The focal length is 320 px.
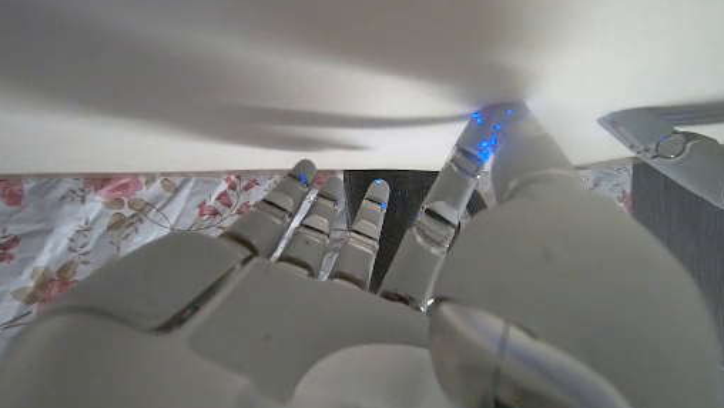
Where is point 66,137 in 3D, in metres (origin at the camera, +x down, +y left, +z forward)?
(-0.027, 0.132, 0.146)

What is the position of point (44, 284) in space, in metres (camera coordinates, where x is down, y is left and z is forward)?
(0.092, 0.393, 0.404)

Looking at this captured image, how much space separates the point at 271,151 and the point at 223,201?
0.333 m

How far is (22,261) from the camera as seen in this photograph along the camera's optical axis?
1.298 ft

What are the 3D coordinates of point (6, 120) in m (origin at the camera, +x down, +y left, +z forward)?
(-0.028, 0.130, 0.120)

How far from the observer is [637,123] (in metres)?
0.147

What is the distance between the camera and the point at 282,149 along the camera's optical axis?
19.2 cm

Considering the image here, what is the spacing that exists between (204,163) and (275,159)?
0.047m

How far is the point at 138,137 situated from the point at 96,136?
1.6cm

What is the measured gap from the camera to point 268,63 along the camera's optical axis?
94 mm

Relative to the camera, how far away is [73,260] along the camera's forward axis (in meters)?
0.416

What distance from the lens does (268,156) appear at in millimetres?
208

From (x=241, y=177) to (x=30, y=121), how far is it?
38.4 cm

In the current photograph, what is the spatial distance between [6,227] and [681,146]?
62.1 centimetres

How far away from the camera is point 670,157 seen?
0.140m

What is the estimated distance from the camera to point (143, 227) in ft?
1.465

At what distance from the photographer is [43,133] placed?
5.41 inches

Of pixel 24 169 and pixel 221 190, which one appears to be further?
pixel 221 190

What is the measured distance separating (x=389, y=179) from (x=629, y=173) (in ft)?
2.772
